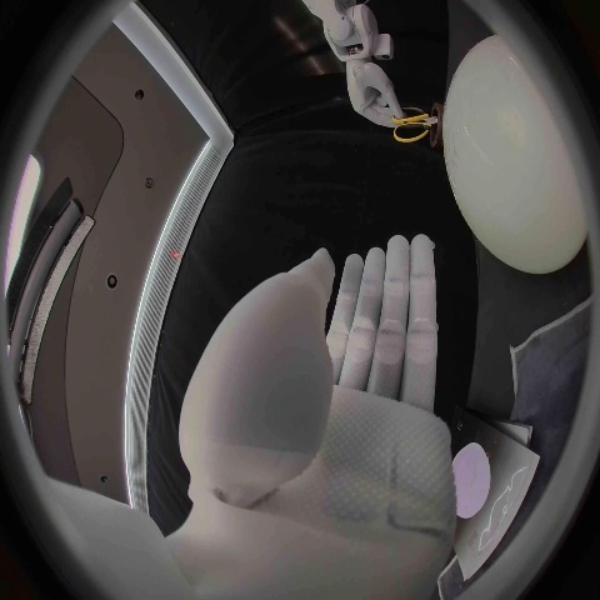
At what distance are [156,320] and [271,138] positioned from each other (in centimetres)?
126.2

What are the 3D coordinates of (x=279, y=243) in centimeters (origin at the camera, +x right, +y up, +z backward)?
(-9.7, 20.1, -73.1)

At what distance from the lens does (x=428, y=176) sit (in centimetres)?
55.5

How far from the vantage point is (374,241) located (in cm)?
59.3

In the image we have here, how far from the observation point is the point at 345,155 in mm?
721

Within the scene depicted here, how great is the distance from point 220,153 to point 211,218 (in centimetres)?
49.6

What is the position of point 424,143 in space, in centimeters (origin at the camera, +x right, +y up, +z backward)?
(62.4, 63.8, -58.3)

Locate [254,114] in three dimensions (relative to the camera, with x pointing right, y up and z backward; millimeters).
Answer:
(-327, 1039, -891)

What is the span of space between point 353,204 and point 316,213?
0.521 ft

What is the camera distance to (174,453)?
675 mm

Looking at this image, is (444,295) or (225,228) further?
(225,228)

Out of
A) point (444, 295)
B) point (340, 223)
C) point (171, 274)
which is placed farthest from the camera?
point (171, 274)

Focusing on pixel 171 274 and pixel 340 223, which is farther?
pixel 171 274

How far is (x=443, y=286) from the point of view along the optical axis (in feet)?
1.544

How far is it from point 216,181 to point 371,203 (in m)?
1.085

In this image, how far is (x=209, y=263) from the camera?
861 mm

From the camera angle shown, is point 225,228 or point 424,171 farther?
point 225,228

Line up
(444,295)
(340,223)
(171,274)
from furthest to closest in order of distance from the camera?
(171,274) > (340,223) > (444,295)

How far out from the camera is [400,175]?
604mm

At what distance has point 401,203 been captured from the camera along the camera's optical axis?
0.582m

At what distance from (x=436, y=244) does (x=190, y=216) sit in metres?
1.399

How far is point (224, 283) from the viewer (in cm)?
78.6

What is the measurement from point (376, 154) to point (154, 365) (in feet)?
5.589
